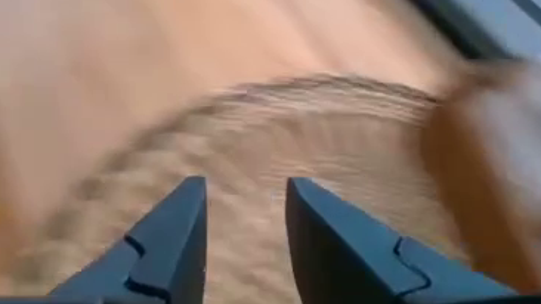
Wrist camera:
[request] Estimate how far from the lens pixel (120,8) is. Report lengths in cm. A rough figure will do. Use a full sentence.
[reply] The depth of pixel (120,8) is 34cm.
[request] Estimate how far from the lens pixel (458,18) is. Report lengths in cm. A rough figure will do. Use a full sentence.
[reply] The depth of pixel (458,18) is 37cm.
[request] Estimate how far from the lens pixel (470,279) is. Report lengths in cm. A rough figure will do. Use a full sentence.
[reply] The depth of pixel (470,279) is 7cm.
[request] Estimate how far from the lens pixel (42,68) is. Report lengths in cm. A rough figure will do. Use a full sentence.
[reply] The depth of pixel (42,68) is 30cm.
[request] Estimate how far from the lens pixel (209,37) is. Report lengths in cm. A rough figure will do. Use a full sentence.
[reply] The depth of pixel (209,37) is 34cm.
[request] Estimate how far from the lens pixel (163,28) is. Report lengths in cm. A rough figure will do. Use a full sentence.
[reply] The depth of pixel (163,28) is 34cm.
